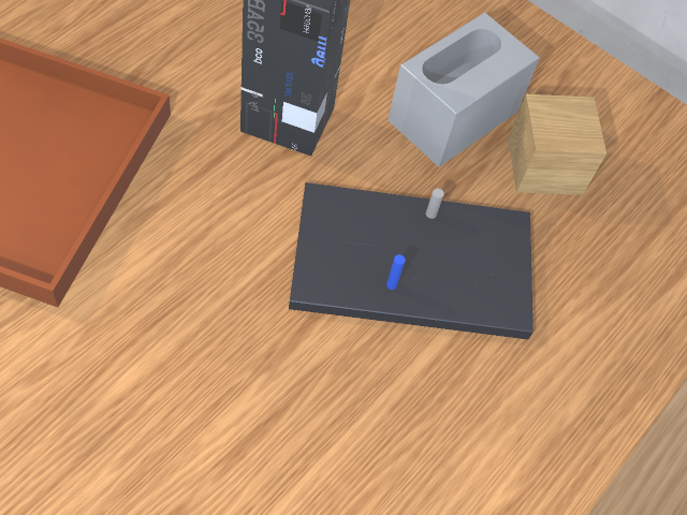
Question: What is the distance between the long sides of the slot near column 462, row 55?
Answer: 23 mm

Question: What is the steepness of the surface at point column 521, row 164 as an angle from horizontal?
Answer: 90 deg

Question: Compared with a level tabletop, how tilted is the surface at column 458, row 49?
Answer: 90 deg

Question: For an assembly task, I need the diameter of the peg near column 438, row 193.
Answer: 7 mm

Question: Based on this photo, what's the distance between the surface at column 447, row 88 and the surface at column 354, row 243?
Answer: 113 mm

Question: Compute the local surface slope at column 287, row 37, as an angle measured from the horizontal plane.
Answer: 90 deg

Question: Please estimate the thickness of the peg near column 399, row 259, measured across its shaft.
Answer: 6 mm

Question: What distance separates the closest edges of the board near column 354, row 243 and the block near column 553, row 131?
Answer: 21 mm

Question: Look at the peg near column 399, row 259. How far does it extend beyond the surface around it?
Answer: 30 mm

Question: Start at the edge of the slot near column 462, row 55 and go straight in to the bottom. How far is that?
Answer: 32 mm

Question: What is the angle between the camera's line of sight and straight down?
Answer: 32 deg

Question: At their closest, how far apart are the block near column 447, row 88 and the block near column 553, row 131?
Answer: 12 mm

